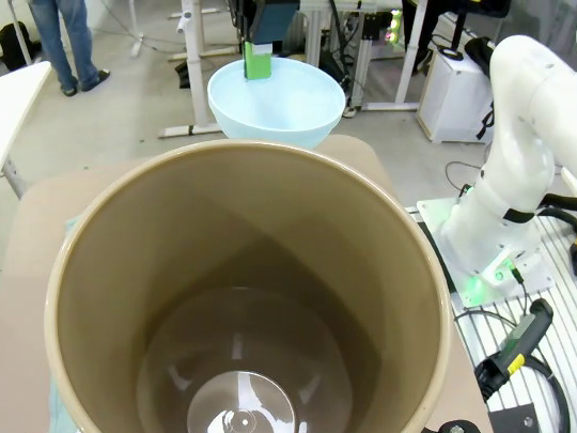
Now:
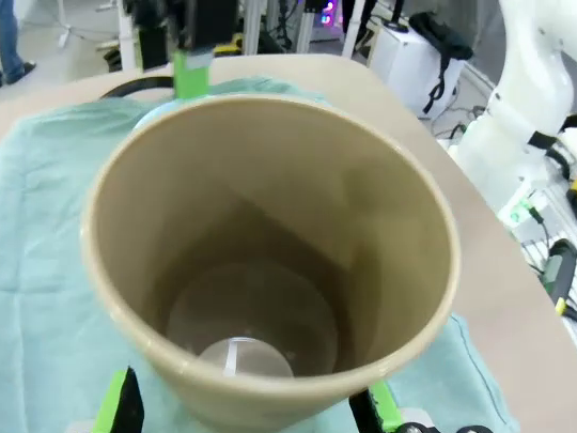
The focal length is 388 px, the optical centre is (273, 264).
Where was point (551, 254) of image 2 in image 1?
[529, 312]
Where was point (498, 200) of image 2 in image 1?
[481, 262]
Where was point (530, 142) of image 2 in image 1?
[506, 218]
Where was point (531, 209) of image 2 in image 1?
[513, 269]
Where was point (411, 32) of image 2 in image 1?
[466, 59]
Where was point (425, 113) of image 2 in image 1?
[479, 139]
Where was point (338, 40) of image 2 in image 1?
[400, 58]
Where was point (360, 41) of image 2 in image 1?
[421, 61]
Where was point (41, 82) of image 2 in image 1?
[115, 92]
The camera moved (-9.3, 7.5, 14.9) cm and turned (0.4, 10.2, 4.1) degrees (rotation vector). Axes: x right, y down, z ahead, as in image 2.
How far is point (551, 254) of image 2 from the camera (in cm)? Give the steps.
In image 1: (529, 312)
Lens distortion: too large to triangulate
Estimated depth ~ 50.1 cm
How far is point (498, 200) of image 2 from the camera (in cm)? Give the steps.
In image 1: (481, 262)
Lens distortion: too large to triangulate
Estimated depth ~ 51.2 cm
